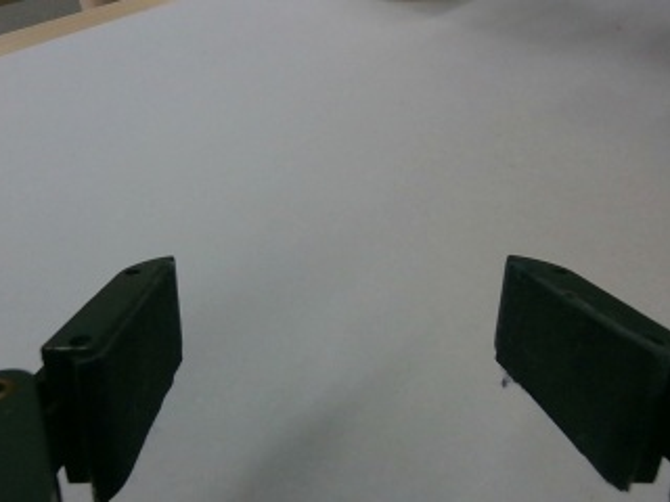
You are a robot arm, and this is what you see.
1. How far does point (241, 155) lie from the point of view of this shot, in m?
0.239
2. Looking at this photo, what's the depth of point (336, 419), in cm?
14.8
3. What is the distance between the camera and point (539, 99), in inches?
11.4
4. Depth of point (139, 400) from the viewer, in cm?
7.4
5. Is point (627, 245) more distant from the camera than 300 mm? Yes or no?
No.
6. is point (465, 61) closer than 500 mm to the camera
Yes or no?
Yes.
